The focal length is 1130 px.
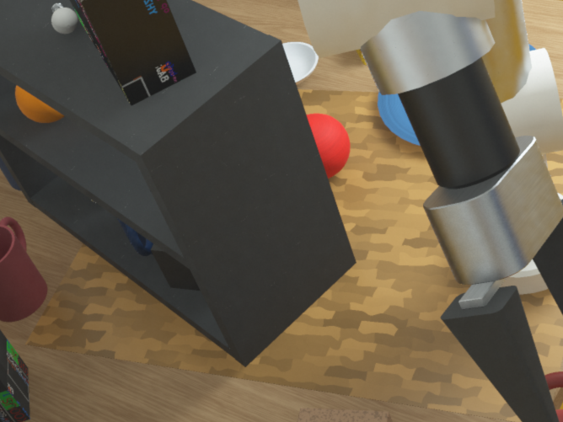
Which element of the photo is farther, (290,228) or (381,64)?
(290,228)

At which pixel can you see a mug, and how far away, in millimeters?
[7,279], 1260 millimeters

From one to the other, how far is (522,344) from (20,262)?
2.490ft

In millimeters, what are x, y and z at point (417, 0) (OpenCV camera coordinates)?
(73, -113, 607)

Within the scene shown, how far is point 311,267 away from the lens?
1175 mm

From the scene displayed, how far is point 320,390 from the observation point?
1.12m

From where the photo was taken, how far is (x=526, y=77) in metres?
0.99

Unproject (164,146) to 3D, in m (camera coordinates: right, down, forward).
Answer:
(-0.100, -0.056, 0.966)

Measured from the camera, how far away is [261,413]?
1.12m

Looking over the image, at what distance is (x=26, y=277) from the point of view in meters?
1.28

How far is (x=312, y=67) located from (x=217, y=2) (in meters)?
0.27

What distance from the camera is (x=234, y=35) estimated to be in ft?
3.39

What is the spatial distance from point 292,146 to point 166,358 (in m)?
0.29

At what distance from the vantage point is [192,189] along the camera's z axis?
3.313 ft

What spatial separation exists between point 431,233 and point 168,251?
304 millimetres

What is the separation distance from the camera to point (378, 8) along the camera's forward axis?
0.61 metres

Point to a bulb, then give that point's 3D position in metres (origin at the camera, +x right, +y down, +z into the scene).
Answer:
[63,18], at (-0.211, -0.186, 1.090)

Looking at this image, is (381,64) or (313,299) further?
(313,299)

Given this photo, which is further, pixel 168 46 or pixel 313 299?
pixel 313 299
